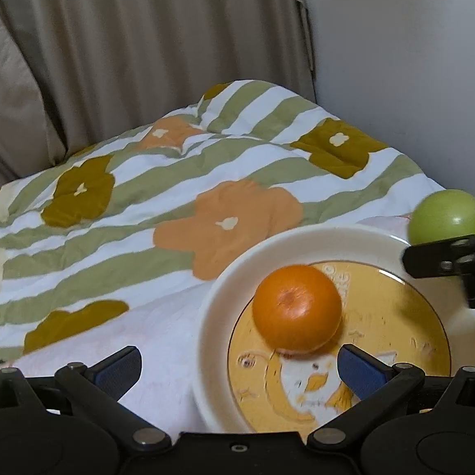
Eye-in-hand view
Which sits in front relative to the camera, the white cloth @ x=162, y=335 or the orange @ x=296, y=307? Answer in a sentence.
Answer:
Between the white cloth @ x=162, y=335 and the orange @ x=296, y=307, the one closer to the camera is the orange.
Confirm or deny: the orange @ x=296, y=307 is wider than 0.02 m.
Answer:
Yep
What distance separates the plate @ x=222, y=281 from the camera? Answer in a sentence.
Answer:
The depth of the plate @ x=222, y=281 is 21.9 cm.
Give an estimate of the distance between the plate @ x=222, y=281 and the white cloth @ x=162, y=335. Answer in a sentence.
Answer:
A straight line from the plate @ x=222, y=281 to the white cloth @ x=162, y=335 would be 6.9 cm long.
